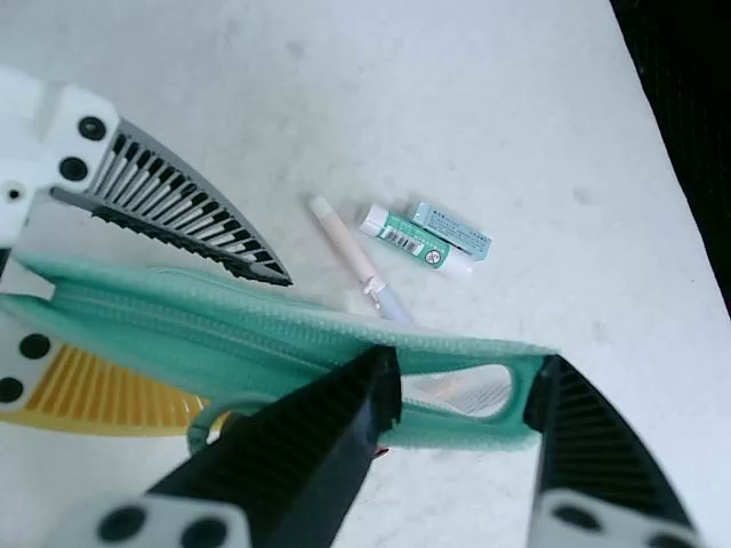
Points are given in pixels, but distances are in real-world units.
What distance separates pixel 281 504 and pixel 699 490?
0.374 metres

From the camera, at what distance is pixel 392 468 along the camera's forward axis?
11.86 inches

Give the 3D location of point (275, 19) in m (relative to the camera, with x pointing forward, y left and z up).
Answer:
(0.264, 0.051, 0.130)

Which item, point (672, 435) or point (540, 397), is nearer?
point (540, 397)

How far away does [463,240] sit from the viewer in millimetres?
298

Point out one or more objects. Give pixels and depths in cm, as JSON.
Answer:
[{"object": "teal pouch", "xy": [227, 332], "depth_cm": 13.4}, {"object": "glue stick", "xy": [418, 246], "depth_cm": 29.3}, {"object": "pale pen", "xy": [348, 258], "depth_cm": 28.3}, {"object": "small teal packet", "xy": [454, 232], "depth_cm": 29.7}]

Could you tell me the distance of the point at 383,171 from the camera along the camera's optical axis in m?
0.284

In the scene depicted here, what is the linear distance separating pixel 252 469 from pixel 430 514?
25.4 centimetres

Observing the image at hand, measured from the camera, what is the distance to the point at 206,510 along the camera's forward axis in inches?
2.92

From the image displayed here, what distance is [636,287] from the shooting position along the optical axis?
326 mm

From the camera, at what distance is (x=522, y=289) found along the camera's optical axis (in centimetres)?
31.0

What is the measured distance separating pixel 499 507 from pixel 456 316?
124 millimetres

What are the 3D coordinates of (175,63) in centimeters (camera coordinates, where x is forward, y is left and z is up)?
(25.5, 9.9, 10.4)

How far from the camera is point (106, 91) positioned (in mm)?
250

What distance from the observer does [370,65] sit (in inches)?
10.90

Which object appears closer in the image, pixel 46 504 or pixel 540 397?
pixel 540 397

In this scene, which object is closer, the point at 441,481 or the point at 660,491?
the point at 660,491

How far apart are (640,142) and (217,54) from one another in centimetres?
24.8
